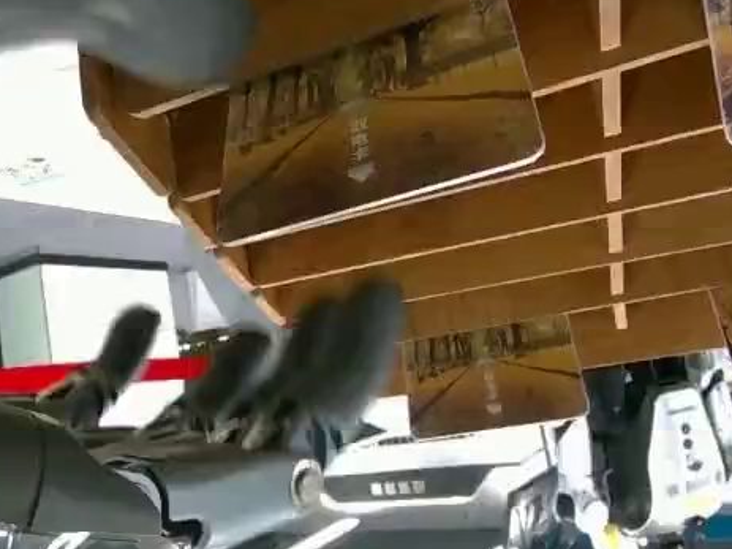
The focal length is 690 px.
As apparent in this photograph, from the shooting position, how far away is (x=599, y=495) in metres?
1.977

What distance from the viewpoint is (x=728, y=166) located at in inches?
6.96

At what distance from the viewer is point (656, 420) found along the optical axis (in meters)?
2.019

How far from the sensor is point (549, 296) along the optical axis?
0.229 m

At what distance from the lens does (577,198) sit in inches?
7.29

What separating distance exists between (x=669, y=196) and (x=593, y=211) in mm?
17

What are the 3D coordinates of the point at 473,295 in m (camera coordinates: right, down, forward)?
(0.034, 0.007, 0.235)

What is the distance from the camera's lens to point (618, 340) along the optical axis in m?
0.248

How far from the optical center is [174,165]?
0.558 ft

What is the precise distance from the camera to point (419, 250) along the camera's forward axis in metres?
0.192

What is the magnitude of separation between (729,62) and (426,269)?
9.9 cm

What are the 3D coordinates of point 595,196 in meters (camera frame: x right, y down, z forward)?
(0.057, -0.019, 0.184)

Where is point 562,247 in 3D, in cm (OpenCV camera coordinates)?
(5.4, -0.8, 20.6)

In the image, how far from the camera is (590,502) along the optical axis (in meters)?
1.963

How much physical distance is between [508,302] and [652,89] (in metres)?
0.088
